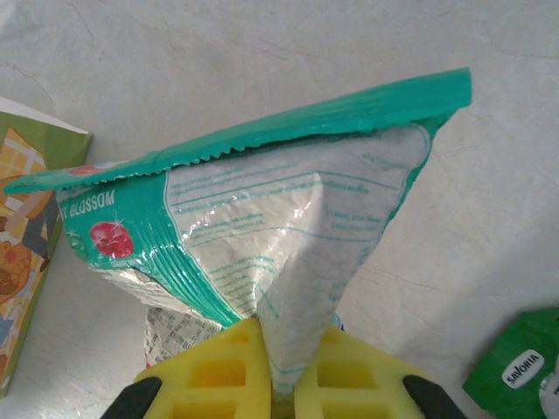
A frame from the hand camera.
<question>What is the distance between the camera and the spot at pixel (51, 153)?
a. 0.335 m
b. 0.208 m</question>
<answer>b</answer>
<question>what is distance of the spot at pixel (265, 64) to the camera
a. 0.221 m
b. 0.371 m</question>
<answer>a</answer>
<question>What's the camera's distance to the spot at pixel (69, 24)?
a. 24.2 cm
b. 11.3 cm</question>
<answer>a</answer>
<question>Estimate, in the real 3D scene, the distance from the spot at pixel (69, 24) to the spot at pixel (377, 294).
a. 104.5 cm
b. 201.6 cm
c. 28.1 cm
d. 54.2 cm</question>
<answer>c</answer>
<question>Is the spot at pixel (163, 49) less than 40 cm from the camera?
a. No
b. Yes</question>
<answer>b</answer>
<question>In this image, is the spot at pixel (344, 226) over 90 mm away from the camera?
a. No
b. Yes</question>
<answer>a</answer>
